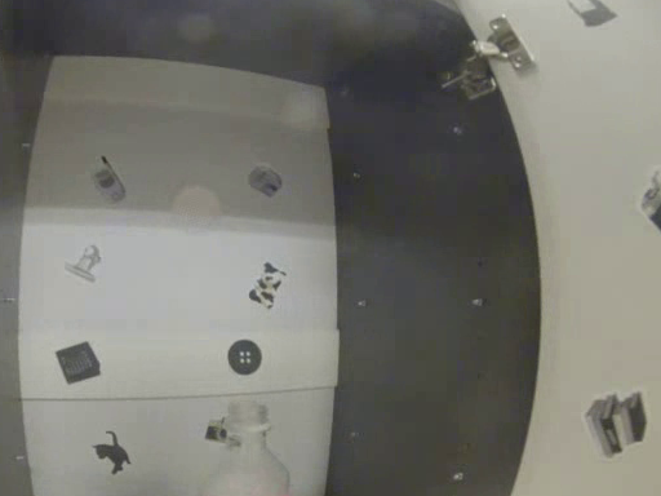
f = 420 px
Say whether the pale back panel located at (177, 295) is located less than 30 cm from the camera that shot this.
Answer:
no
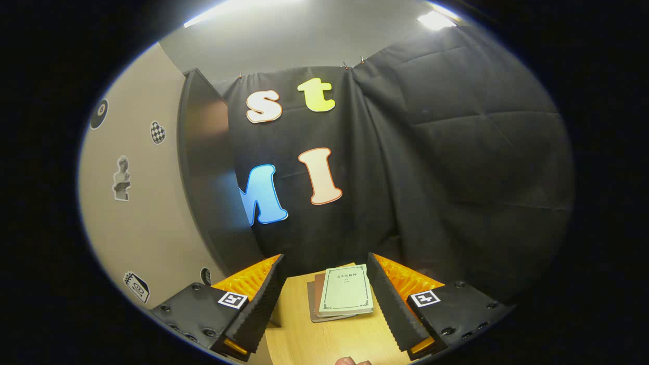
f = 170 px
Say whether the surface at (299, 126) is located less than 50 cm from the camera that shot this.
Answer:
no
